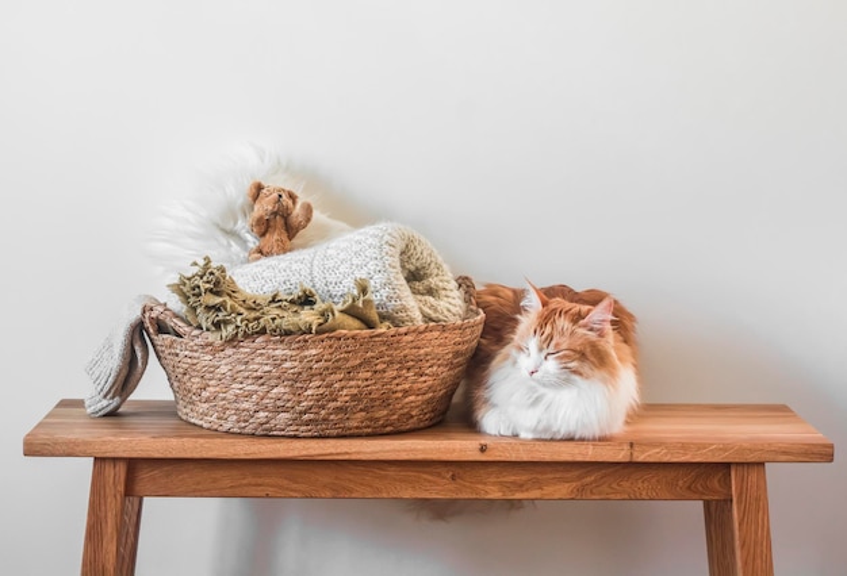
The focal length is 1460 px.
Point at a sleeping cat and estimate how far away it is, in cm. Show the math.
Pixel: (552, 364)
Edge pixels: (468, 364), (636, 364)
Span in pixels = 636 − 468 = 168 px
True span ≈ 22.6 cm
Depth = focal length × true span / span in pixels = 1460 × 22.6 / 168 = 196.4 cm
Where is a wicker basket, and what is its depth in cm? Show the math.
Pixel: (315, 375)
Edge pixels: (169, 377), (462, 372)
Span in pixels = √((462 − 169)² + (377 − 372)²) = 293 px
True span ≈ 38.5 cm
Depth = focal length × true span / span in pixels = 1460 × 38.5 / 293 = 191.8 cm
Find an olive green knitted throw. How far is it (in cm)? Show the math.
Pixel: (268, 308)
Edge pixels: (168, 287), (387, 325)
Span in pixels = √((387 − 168)² + (325 − 287)²) = 222 px
True span ≈ 28.8 cm
Depth = focal length × true span / span in pixels = 1460 × 28.8 / 222 = 189.4 cm
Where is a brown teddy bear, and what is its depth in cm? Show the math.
Pixel: (275, 218)
Edge pixels: (269, 254), (280, 187)
Span in pixels = √((280 − 269)² + (254 − 187)²) = 68 px
True span ≈ 9.9 cm
Depth = focal length × true span / span in pixels = 1460 × 9.9 / 68 = 212.6 cm
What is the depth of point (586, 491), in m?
1.949
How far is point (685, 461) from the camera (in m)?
1.932
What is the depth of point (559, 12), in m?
2.285
